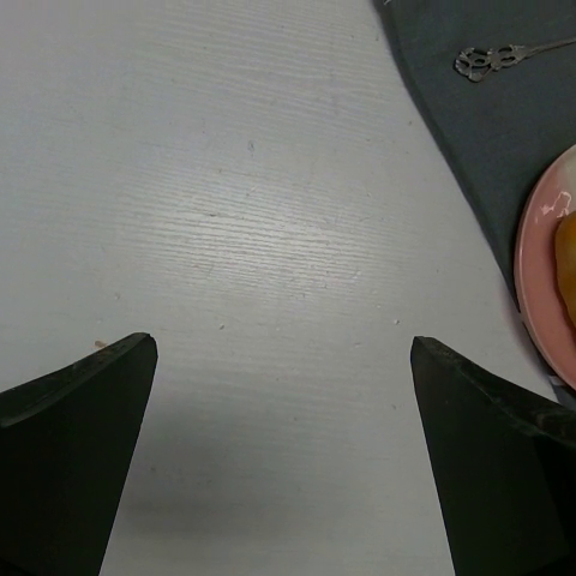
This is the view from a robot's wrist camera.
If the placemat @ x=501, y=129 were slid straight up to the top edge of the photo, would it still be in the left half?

no

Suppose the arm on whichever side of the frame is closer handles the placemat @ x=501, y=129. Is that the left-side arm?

no

